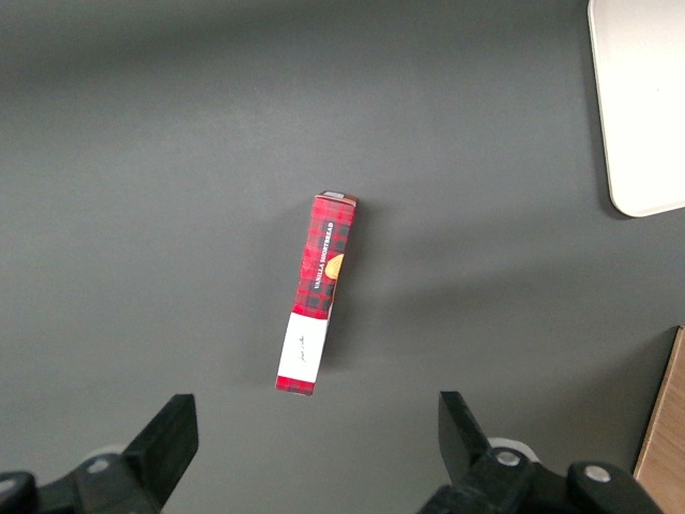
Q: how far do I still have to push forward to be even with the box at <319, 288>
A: Looks like 25.3 centimeters.
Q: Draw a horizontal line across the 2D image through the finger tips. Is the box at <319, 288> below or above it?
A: The box at <319, 288> appears above the finger tips in the 2D image.
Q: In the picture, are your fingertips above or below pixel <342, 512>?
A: In the picture, the fingertips are above pixel <342, 512>.
